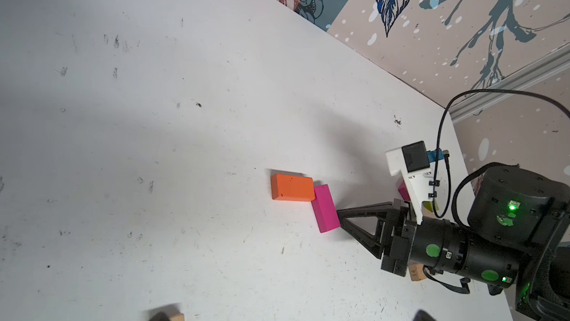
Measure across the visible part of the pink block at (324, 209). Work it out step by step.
Actual size ≈ 5.8 cm
Opposite edges: (317, 186), (330, 229)
Size in the image = √((330 - 317)² + (229 - 186)²) = 45 px
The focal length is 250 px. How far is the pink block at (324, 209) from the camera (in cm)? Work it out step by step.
Depth = focal length × actual size / size in the image = 250 × 5.8 / 45 = 32.2 cm
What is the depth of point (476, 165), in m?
0.78
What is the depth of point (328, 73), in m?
0.47
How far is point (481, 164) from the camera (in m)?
0.76
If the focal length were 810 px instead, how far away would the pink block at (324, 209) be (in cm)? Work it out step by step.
Depth = focal length × actual size / size in the image = 810 × 5.8 / 45 = 104.4 cm
